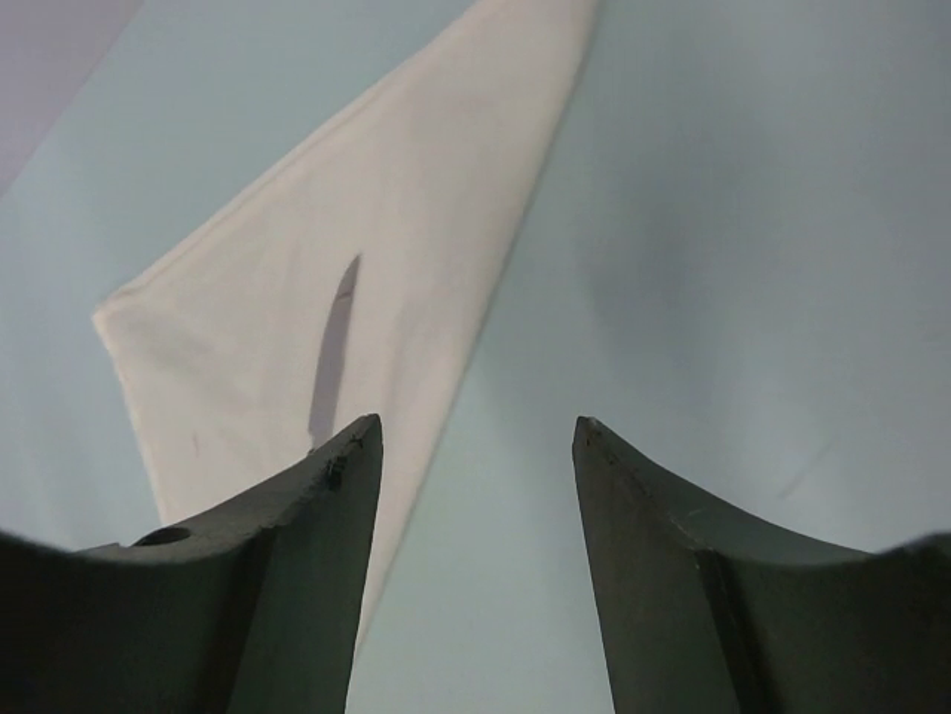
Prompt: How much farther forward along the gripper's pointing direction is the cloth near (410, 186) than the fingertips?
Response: 17.1 cm

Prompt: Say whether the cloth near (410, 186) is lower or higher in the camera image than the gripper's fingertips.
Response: higher

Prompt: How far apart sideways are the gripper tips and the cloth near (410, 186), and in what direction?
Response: 3.5 cm to the left

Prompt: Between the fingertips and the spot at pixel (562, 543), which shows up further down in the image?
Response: the spot at pixel (562, 543)

